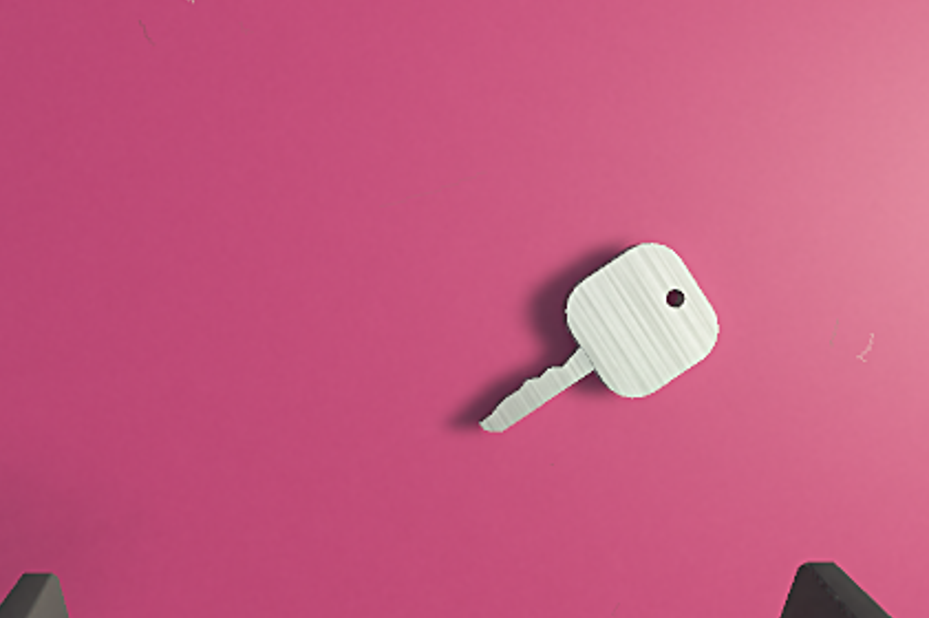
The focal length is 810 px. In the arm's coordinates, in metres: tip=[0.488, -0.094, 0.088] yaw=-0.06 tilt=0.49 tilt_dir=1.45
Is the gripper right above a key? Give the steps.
Key: at (623, 332)
Spot straight below the gripper: (395, 472)
Gap right in the picture ~ 0.047 m
Gap up in the picture ~ 0.029 m
Picture right, in the arm's axes = (cos(yaw), sin(yaw)) = (cos(-0.06), sin(-0.06)) = (0.998, -0.060)
Picture up, in the arm's axes = (-sin(yaw), cos(yaw)) = (0.060, 0.998)
Move = gap right * picture right + gap up * picture up = 0.047 * (0.998, -0.060) + 0.029 * (0.060, 0.998) = (0.049, 0.026) m
New position = tip + move = (0.488, -0.094) + (0.049, 0.026) = (0.537, -0.068) m
Distance to move = sqrt(0.049**2 + 0.026**2) = 0.055 m
Lined up (within 0.02 m)? 0.055 >= 0.02, so no
